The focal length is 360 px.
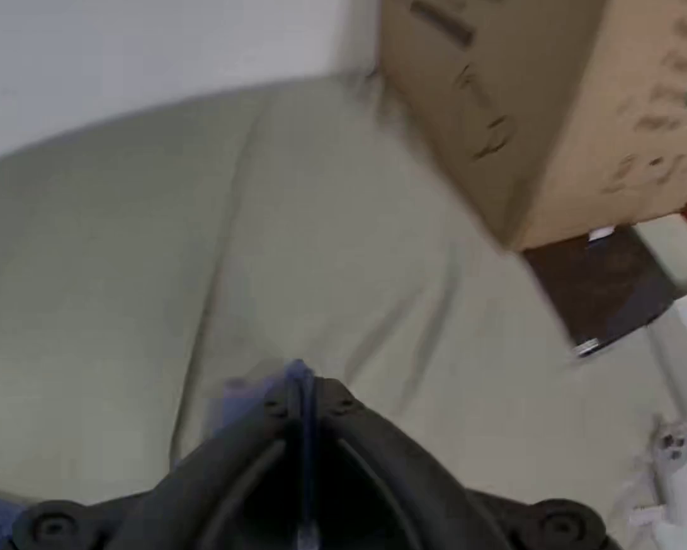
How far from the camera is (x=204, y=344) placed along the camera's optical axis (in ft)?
1.248

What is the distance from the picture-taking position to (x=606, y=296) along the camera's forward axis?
0.423 meters

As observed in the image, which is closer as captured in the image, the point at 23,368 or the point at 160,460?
the point at 160,460

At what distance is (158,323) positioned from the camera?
39.1cm

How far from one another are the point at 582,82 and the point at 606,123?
0.268 ft

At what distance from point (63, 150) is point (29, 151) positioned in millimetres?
150

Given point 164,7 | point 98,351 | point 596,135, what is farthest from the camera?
point 164,7

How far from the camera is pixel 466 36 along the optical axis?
1.347 ft

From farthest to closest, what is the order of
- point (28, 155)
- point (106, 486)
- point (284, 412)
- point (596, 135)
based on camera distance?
point (28, 155)
point (596, 135)
point (106, 486)
point (284, 412)

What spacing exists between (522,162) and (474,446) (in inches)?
12.52

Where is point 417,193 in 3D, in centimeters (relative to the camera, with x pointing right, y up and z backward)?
(11.5, 12.3, -53.0)

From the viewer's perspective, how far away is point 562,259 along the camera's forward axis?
0.460 metres

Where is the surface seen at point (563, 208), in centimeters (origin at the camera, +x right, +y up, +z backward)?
(29.9, 8.1, -42.2)

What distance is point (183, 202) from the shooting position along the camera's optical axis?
1.671 ft

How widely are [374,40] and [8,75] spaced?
92.5 cm

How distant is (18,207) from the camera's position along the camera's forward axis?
510 mm

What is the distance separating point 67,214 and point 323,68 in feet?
2.179

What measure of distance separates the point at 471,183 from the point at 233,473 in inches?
20.58

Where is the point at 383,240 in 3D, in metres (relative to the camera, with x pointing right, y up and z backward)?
(0.054, 0.044, -0.472)

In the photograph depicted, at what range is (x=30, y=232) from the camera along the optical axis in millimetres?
472

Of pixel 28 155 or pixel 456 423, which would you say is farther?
pixel 28 155

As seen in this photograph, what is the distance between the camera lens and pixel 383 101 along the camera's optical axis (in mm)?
694

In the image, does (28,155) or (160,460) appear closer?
(160,460)
